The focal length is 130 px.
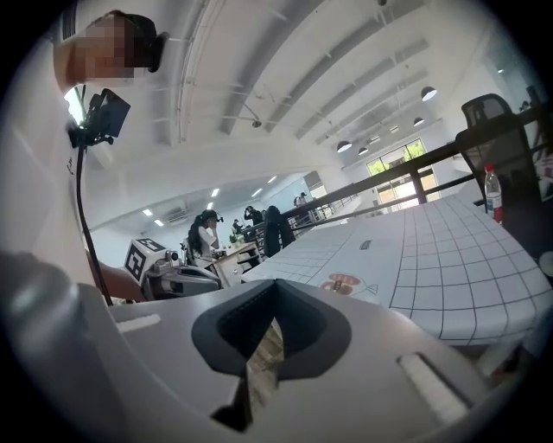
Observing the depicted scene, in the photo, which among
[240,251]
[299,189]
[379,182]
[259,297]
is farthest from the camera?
[299,189]

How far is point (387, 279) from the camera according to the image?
281mm

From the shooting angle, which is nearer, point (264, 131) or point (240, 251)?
point (240, 251)

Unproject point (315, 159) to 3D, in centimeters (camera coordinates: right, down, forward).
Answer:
(152.0, -226.9, 476.4)

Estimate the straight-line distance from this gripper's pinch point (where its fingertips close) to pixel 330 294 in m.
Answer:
0.05

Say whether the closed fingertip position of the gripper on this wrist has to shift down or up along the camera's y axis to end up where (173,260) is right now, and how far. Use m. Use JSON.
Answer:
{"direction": "down", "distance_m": 0.037}

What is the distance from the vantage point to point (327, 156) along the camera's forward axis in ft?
16.97

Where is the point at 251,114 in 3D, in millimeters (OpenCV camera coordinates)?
(-628, -2491, 2656)

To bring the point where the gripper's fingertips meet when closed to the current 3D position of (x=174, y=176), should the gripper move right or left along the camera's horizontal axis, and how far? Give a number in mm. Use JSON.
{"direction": "left", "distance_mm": 2242}

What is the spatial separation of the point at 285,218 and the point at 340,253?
1.05 m

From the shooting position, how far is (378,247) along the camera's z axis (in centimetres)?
45.9

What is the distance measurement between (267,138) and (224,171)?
1.87 metres

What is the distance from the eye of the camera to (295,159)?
4.26m

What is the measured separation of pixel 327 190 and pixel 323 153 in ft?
5.71

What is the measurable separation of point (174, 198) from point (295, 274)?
3028 millimetres

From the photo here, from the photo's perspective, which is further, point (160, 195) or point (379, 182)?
point (160, 195)

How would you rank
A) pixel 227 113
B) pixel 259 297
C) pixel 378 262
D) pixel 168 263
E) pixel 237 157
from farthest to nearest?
1. pixel 237 157
2. pixel 227 113
3. pixel 378 262
4. pixel 168 263
5. pixel 259 297

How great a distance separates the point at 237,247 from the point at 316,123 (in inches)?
175.15

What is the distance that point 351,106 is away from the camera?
318.5cm

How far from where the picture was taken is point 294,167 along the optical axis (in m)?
4.21

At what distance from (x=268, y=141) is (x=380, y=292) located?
4.40 metres

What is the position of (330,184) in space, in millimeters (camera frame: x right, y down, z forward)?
(2097, -1288, 4832)

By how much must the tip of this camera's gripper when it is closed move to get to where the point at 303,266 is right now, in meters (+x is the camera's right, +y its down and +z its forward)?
(0.138, 0.189, 0.505)

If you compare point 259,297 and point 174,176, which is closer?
point 259,297

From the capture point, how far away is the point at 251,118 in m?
2.45

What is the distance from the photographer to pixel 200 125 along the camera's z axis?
91.63 inches

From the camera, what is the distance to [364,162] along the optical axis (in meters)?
4.90
